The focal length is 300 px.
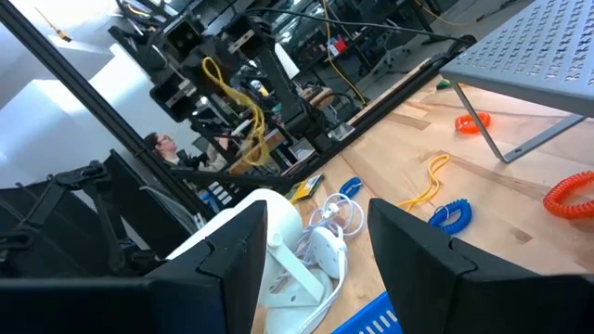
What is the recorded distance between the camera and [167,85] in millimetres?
438

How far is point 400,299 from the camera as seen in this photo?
0.267ft

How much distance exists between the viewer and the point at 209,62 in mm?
404

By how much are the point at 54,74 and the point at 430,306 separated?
0.845m

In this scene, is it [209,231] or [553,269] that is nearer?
[553,269]

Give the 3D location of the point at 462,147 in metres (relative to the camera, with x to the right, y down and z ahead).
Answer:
(0.239, -0.028, 0.432)

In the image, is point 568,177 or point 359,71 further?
point 359,71

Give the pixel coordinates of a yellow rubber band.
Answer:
(242, 97)

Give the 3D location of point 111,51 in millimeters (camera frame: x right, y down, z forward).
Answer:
(-2068, -1290, 3352)

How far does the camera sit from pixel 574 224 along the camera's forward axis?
0.245 meters

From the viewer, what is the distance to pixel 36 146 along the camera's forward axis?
325.1 centimetres

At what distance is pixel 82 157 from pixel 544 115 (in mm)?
4053

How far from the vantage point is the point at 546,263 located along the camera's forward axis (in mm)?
236

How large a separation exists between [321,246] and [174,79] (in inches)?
12.53

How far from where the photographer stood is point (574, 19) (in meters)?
0.222

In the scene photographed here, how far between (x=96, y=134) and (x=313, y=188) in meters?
3.556

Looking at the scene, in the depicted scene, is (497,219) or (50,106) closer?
(497,219)

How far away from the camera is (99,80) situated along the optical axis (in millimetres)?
3340
